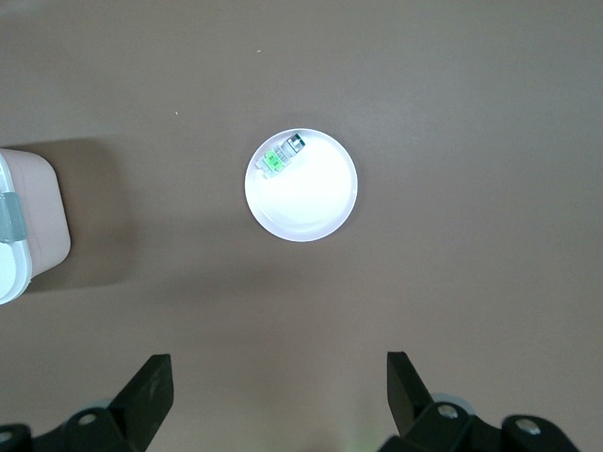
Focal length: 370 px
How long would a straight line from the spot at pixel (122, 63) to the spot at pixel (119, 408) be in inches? about 24.4 inches
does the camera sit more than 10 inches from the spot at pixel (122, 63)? yes
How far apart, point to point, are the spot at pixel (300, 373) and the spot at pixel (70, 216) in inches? about 19.6 inches
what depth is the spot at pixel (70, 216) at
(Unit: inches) about 24.9 inches
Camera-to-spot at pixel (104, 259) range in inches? about 25.4 inches
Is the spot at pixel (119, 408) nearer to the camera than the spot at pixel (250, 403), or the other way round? the spot at pixel (119, 408)
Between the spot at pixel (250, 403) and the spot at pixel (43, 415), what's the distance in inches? about 15.9 inches
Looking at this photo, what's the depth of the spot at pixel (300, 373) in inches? about 26.5 inches
